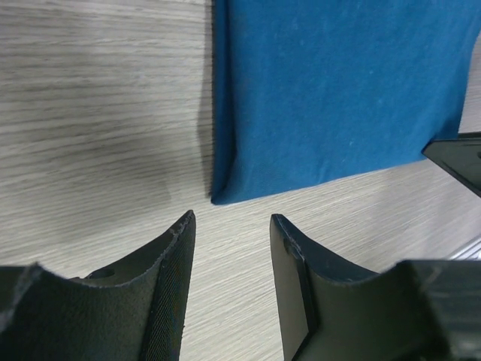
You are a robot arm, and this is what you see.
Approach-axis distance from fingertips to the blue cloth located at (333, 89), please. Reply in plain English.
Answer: For the fingertips to be even with the blue cloth located at (333, 89), the arm must advance 7 cm.
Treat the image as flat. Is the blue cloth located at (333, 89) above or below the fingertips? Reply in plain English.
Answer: The blue cloth located at (333, 89) appears above the fingertips in the image.
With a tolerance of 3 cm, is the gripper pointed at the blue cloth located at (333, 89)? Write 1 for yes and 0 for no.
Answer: 0
